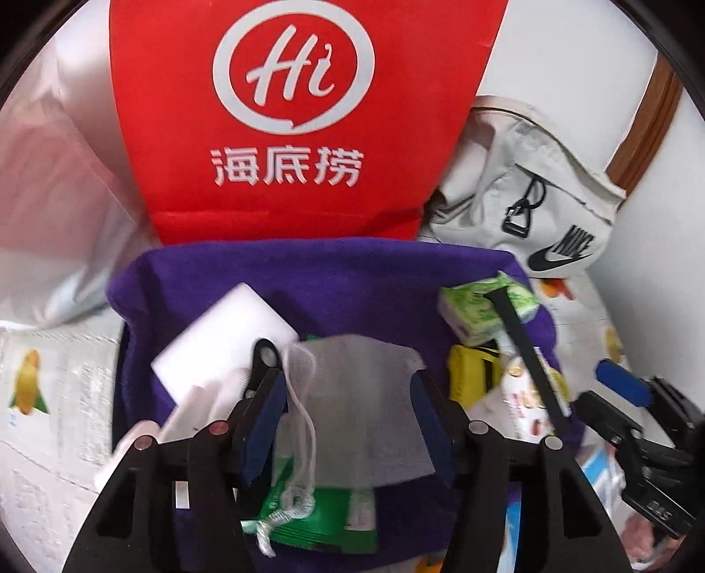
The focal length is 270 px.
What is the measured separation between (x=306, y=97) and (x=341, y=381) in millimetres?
157

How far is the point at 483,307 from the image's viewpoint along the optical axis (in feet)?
0.606

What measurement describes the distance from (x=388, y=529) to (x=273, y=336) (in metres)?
0.138

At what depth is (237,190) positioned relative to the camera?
0.522 ft

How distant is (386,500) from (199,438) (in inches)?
5.01

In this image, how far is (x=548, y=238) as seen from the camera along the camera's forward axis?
22.0 centimetres

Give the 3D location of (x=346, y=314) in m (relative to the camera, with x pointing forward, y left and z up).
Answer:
(0.204, 0.001, -0.006)

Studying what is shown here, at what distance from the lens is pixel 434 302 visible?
22.6cm

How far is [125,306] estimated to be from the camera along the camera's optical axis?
13.1cm

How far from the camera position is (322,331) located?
19.3 centimetres

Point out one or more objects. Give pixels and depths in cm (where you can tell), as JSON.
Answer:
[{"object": "green packet", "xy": [326, 524], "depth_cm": 9.3}, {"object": "white sponge block", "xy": [224, 334], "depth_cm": 13.7}, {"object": "purple towel", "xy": [334, 282], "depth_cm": 21.2}, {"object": "grey mesh drawstring pouch", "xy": [357, 396]}]

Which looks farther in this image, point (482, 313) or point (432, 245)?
point (432, 245)

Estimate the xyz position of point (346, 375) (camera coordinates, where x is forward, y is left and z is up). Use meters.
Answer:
(0.143, 0.001, -0.037)

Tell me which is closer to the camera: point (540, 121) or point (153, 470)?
point (153, 470)

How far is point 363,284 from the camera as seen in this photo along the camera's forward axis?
0.717ft

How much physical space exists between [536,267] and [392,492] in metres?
0.275

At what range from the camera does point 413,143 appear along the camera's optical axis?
0.148 m

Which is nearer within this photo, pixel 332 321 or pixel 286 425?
pixel 286 425
